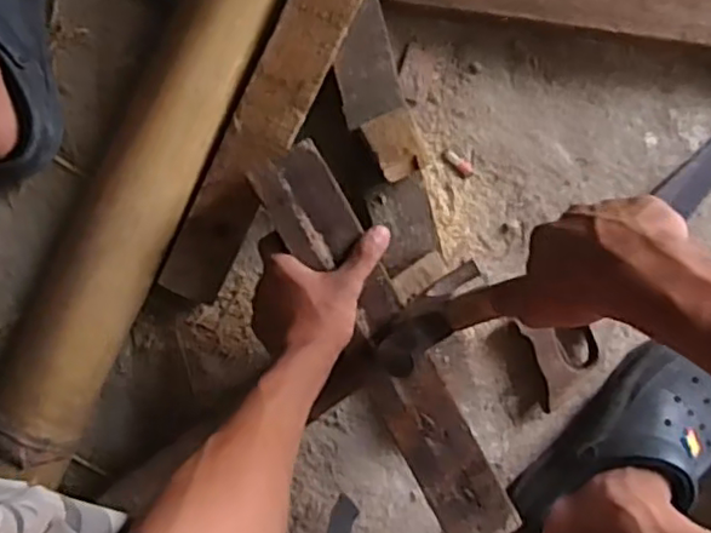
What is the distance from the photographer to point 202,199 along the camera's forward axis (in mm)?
623

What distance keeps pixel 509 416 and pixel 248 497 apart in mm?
427

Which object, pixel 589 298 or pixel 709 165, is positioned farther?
pixel 709 165

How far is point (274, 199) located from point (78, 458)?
32.4 cm

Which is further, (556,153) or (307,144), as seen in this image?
(556,153)

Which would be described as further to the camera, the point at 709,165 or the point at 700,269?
the point at 709,165

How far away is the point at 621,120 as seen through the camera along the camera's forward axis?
0.752m

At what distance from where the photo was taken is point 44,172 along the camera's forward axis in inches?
24.85

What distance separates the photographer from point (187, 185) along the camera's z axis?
2.016ft

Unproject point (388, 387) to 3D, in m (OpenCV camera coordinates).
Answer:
(0.024, 0.098, 0.599)

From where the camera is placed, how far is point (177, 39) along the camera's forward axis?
0.589m

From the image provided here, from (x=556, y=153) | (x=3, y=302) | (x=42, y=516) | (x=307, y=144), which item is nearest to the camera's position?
(x=42, y=516)

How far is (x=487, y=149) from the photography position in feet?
2.376

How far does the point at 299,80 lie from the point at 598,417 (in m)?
0.431

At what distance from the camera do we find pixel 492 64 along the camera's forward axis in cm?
71.6

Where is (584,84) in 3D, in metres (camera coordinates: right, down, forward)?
(0.226, -0.184, 0.739)

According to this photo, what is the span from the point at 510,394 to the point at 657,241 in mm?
383

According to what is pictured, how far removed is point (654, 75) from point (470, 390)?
0.372 metres

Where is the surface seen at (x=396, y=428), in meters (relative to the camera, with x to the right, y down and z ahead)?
(0.031, 0.133, 0.610)

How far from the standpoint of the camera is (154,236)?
2.021 ft

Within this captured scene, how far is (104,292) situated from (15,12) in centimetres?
24.8

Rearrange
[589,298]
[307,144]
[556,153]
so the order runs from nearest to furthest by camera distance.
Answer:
[589,298]
[307,144]
[556,153]

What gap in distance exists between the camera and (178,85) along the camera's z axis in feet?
1.944
